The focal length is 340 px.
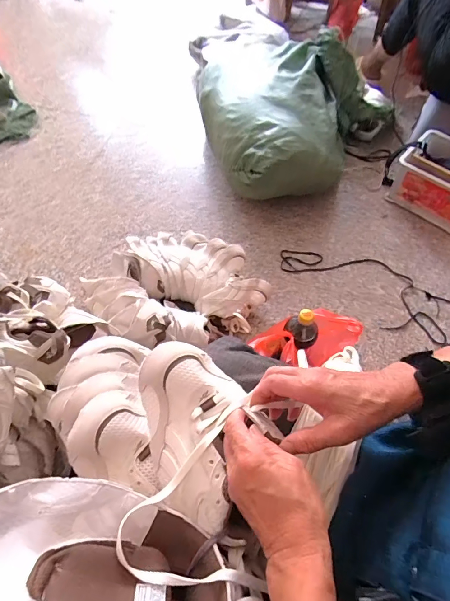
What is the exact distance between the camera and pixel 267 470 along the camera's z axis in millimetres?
271

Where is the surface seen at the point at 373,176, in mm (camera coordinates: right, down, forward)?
(556, -457, 1268)

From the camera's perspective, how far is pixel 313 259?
1069 millimetres

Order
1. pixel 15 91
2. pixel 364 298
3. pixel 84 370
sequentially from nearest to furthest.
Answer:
1. pixel 84 370
2. pixel 364 298
3. pixel 15 91

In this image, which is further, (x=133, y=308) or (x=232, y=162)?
(x=232, y=162)

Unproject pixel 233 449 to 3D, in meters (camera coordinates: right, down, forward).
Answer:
(0.008, 0.133, 0.295)

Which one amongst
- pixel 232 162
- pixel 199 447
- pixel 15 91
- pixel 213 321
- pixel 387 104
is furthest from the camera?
pixel 15 91

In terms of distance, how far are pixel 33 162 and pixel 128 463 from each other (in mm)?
1384

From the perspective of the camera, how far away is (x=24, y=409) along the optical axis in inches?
20.62

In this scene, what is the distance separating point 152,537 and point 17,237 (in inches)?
44.91

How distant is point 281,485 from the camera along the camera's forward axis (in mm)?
263

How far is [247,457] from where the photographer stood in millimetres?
278

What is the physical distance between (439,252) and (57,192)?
132.8 cm

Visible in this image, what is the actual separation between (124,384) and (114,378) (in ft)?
0.048

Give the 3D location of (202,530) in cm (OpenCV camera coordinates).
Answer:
(-2.0, 21.3, 30.6)

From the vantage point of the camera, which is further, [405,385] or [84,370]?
[84,370]

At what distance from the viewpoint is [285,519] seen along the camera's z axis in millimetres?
254

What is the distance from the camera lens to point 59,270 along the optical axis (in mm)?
1085

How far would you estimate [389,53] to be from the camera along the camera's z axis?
5.011 ft

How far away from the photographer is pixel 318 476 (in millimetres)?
364

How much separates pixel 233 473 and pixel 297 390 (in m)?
0.093

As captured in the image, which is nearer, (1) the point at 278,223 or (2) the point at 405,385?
(2) the point at 405,385

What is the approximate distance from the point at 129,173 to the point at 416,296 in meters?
1.081
